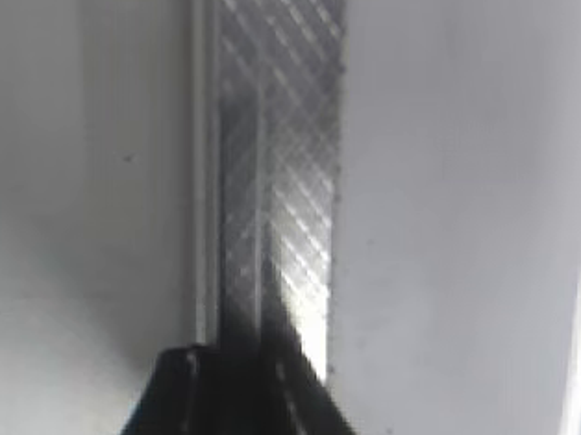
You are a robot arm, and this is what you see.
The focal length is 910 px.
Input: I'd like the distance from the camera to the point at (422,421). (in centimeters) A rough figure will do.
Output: 14 centimeters
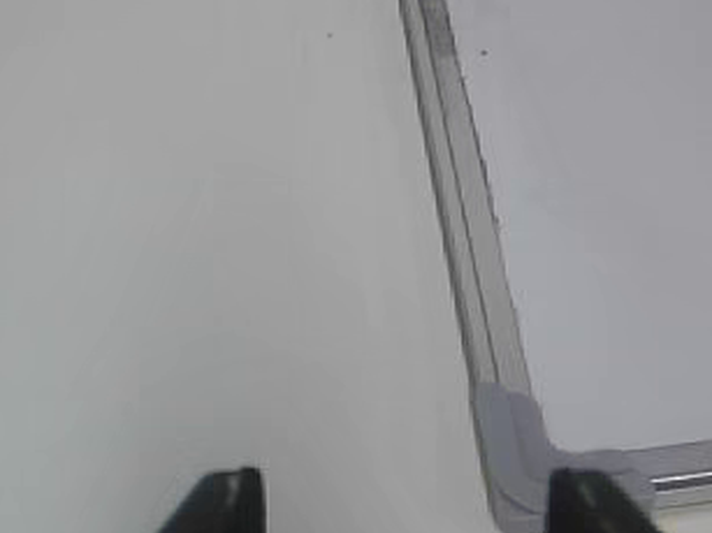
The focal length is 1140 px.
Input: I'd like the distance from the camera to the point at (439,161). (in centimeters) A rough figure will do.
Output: 45 centimeters
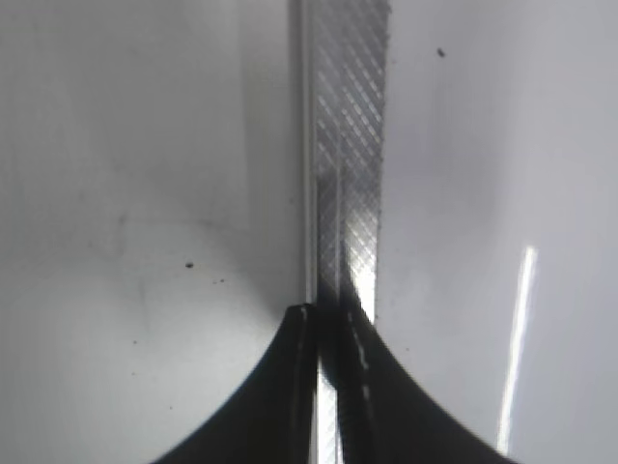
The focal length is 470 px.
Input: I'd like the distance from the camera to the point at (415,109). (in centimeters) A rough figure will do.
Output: 11 centimeters
